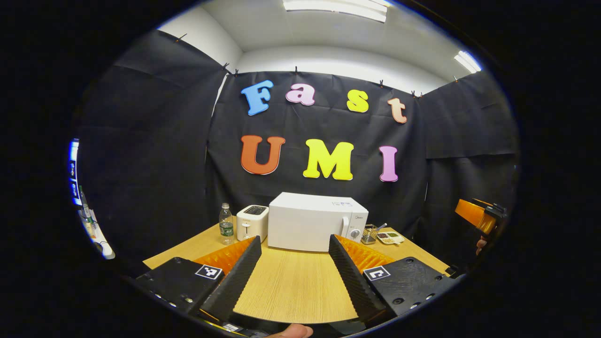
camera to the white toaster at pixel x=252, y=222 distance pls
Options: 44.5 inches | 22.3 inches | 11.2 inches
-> 22.3 inches
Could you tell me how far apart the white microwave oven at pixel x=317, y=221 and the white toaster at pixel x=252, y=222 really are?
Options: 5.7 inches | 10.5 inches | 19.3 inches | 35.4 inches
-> 10.5 inches
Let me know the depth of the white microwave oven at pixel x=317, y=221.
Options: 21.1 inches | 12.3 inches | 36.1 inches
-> 21.1 inches
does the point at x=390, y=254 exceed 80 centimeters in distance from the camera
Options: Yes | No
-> No
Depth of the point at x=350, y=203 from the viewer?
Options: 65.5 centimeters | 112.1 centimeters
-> 65.5 centimeters
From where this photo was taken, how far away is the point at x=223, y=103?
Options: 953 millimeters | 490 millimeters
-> 953 millimeters
